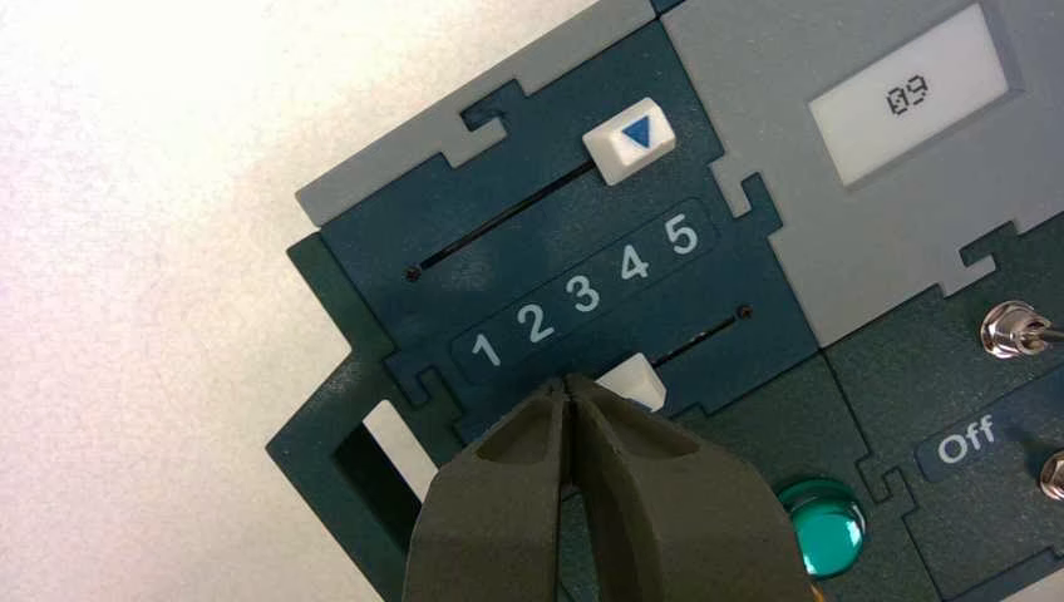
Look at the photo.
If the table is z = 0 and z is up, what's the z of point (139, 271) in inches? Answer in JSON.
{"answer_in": 0.0}
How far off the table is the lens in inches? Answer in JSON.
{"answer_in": 9.1}
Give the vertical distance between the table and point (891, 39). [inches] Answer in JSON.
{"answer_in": 3.5}
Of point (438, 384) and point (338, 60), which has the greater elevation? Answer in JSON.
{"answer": "point (438, 384)"}
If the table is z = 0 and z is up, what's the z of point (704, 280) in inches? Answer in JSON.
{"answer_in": 3.5}
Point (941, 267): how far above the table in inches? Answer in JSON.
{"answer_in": 3.5}
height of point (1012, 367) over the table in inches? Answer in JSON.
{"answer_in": 3.5}
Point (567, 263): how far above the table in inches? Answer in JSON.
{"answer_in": 3.5}
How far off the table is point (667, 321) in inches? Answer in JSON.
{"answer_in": 3.5}
